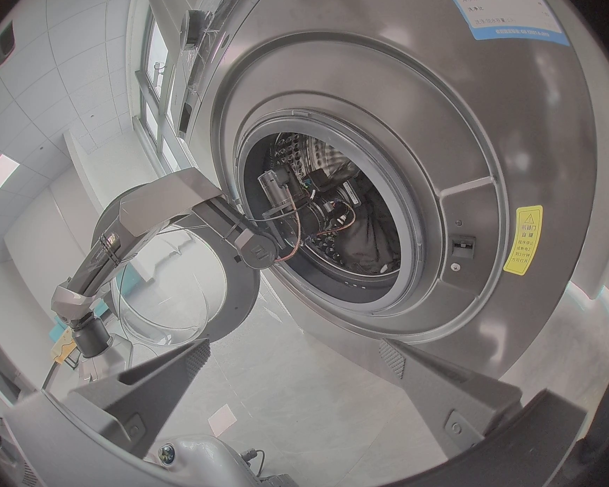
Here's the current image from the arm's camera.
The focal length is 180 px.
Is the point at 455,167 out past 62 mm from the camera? yes
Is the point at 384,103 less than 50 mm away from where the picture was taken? no
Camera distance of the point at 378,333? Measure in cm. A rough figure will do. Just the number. 29
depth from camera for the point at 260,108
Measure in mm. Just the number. 175
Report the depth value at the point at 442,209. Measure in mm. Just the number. 119
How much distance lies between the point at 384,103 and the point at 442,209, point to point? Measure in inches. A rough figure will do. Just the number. 3
